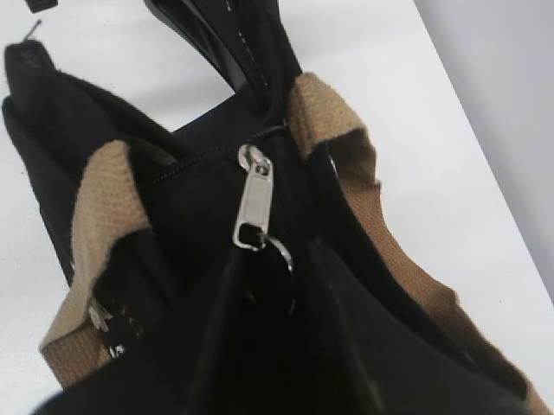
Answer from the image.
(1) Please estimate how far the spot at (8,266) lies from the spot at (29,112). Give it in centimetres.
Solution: 17.3 centimetres
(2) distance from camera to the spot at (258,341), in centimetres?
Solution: 11.9 centimetres
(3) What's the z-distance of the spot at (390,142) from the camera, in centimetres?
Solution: 35.6 centimetres
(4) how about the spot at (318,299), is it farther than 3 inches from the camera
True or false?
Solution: true
